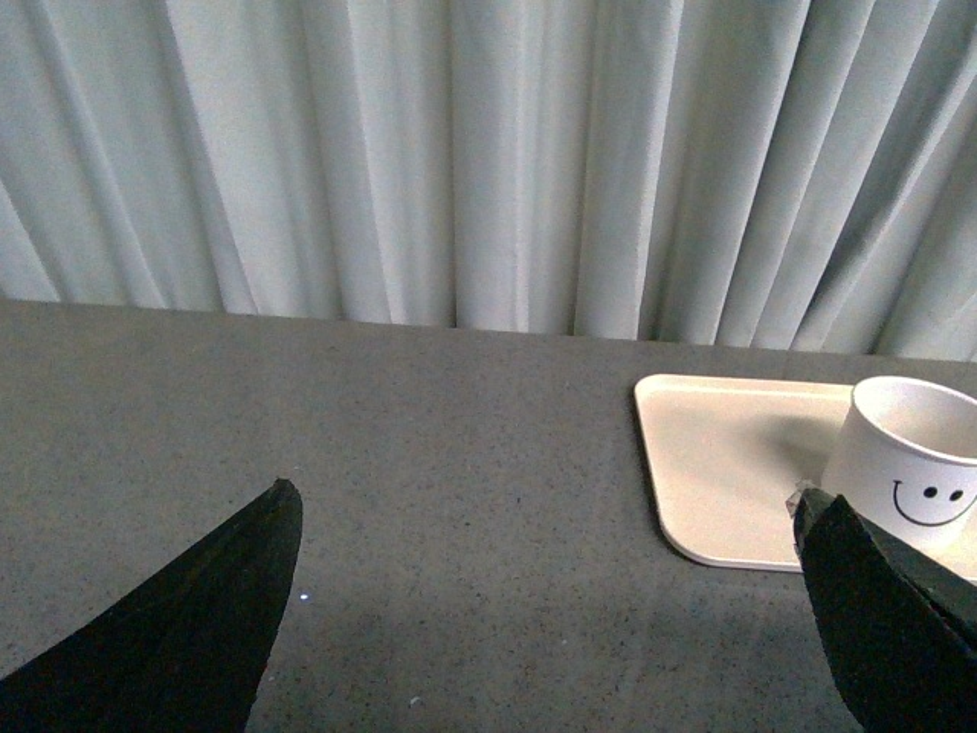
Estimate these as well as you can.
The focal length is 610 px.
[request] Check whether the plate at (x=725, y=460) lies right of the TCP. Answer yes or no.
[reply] Yes.
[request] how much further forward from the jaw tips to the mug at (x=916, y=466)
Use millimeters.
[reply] Approx. 204 millimeters.
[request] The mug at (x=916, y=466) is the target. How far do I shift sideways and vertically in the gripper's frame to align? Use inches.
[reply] 9.7 inches to the right, 6.1 inches down.
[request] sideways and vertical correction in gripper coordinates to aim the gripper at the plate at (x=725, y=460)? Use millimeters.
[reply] 183 millimeters to the right, 234 millimeters down.
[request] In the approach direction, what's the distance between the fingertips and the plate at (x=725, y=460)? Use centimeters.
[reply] Approx. 31.1 centimeters.
